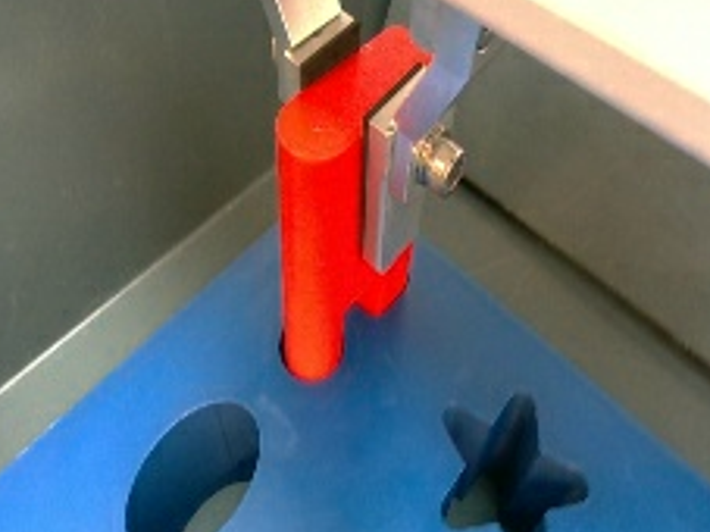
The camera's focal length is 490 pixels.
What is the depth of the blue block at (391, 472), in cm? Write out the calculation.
Actual size ≈ 21.3 cm
Endpoints: (4, 472), (692, 472)
Size in pixels = 692 - 4 = 688 px
Depth = focal length · actual size / size in pixels = 490 · 21.3 / 688 = 15.2 cm
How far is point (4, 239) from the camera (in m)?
0.212
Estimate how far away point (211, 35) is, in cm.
24.6
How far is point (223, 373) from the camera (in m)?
0.170
